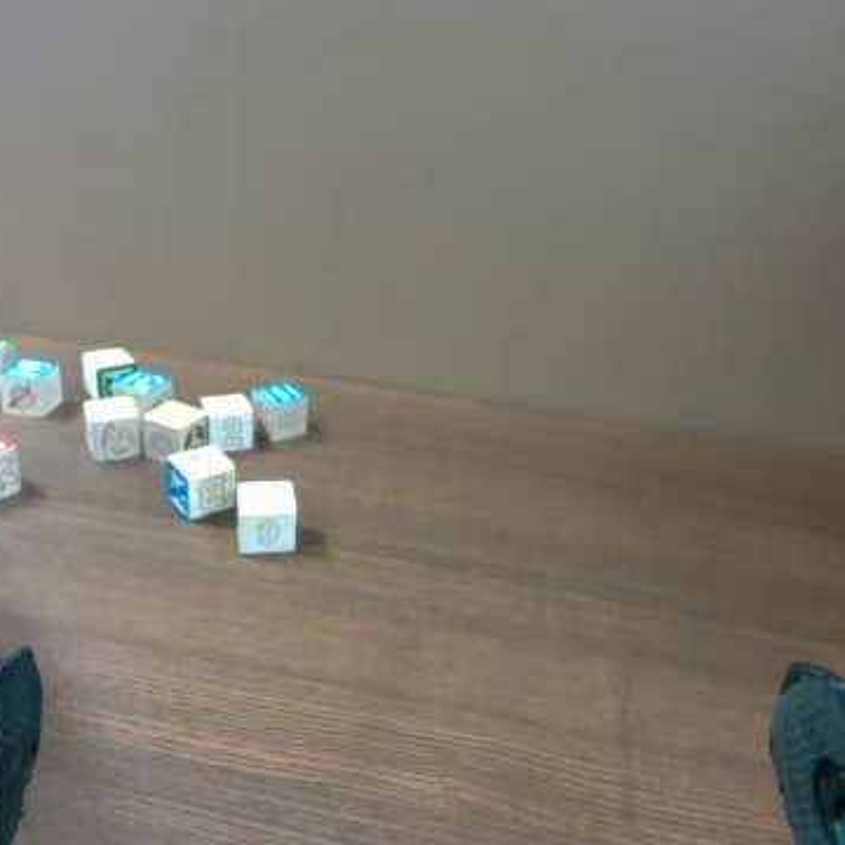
Measured sideways from the fingers, the position of the small wooden letter cube at [177, 421] is 5.9 inches left.
Ignoring sideways offset, the small wooden letter cube at [177, 421] is ahead of the fingertips along the tool axis by 14.4 inches.
